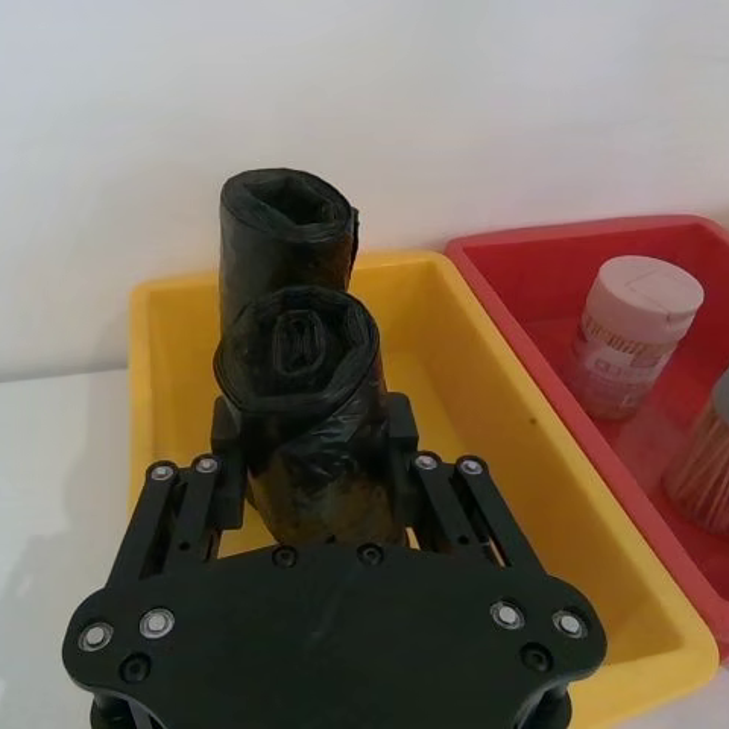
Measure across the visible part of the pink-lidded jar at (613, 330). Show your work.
True span ≈ 5.0 cm
Edge pixels: (583, 315), (669, 358)
Span in the image = sqrt((669 - 583)^2 + (358 - 315)^2) = 96 px
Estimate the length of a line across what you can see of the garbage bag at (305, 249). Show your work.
True span ≈ 4.9 cm
Edge pixels: (220, 249), (356, 249)
Span in the image = 356 - 220 = 136 px
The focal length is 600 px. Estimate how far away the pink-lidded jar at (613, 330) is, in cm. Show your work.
Depth = focal length * true span / span in the image = 600 * 5.0 / 96 = 31.2 cm
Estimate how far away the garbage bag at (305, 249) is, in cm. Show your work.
Depth = focal length * true span / span in the image = 600 * 4.9 / 136 = 21.6 cm
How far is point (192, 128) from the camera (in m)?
0.311
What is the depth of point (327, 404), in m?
0.148
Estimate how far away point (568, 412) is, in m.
0.269
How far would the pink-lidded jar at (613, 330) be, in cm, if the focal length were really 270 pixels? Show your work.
Depth = focal length * true span / span in the image = 270 * 5.0 / 96 = 14.1 cm
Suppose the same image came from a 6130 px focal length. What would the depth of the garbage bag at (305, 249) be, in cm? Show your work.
Depth = focal length * true span / span in the image = 6130 * 4.9 / 136 = 220.9 cm
